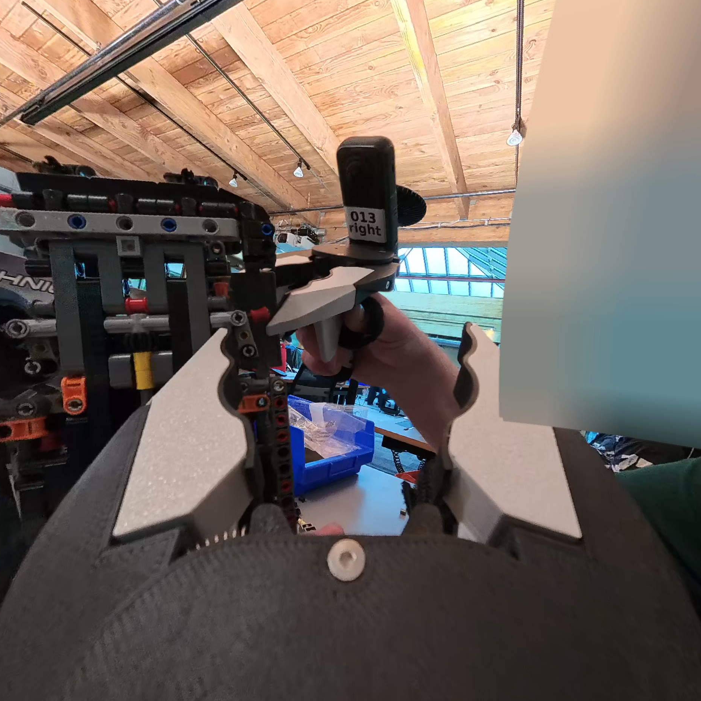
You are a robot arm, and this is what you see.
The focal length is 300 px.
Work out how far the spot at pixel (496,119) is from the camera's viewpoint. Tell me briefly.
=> Estimated at 110.6 inches.
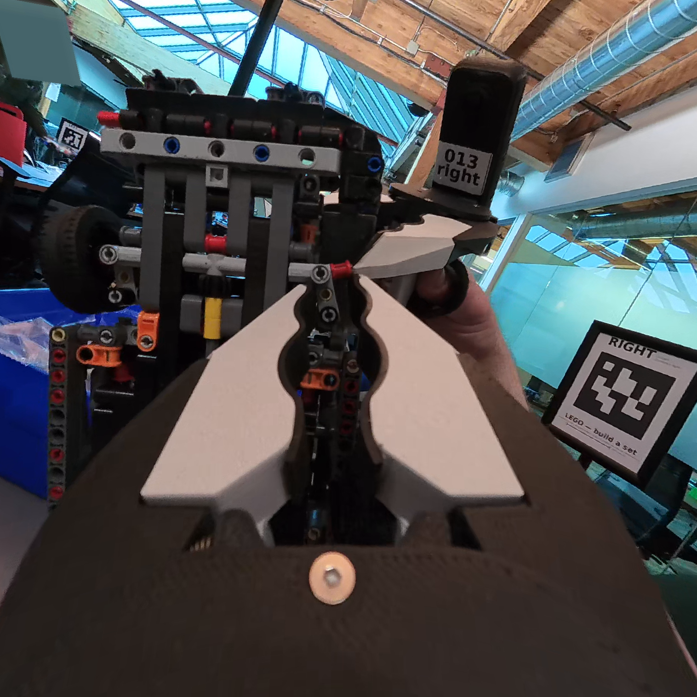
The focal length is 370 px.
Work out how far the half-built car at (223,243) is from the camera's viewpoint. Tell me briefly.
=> Estimated at 5.1 inches.
